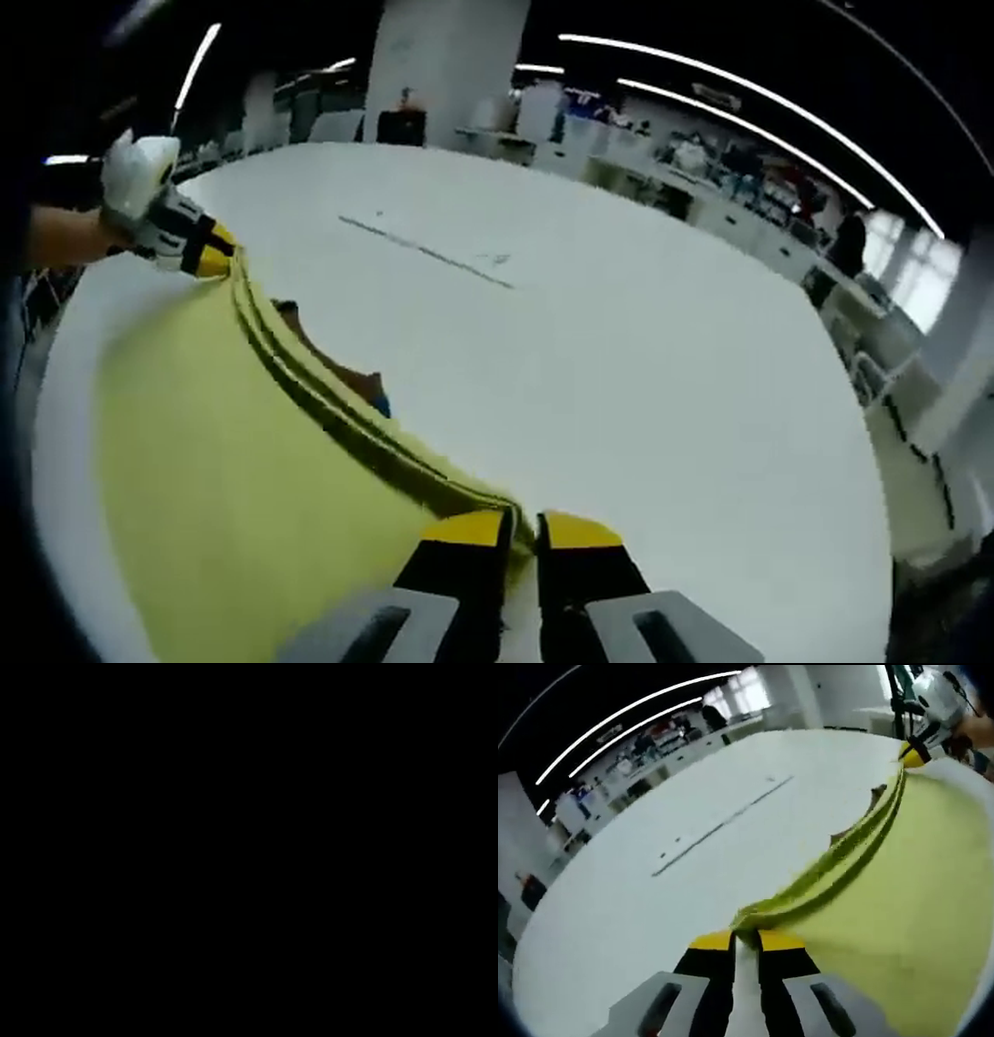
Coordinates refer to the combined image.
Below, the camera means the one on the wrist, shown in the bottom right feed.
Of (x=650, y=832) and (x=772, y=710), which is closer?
(x=650, y=832)

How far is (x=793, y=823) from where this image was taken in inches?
8.29

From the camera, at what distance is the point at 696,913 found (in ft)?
0.53

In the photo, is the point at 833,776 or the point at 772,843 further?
the point at 833,776

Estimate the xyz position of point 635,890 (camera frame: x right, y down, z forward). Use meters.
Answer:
(-0.154, 0.056, 0.215)

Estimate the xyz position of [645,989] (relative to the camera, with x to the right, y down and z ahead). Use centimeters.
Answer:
(-3.8, 5.3, 4.6)

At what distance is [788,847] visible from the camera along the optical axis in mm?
186

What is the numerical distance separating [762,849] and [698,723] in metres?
5.69

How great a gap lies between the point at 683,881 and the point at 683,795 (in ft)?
0.98

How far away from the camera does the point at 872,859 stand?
12.9cm

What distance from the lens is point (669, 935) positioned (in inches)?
5.92

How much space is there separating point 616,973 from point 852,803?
1.153 feet

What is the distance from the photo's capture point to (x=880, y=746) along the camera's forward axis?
0.33 meters

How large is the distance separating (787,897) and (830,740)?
0.52 meters

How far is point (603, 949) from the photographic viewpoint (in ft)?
0.50

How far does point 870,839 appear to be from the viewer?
0.15 m

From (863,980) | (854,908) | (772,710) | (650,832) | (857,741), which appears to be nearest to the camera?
(863,980)
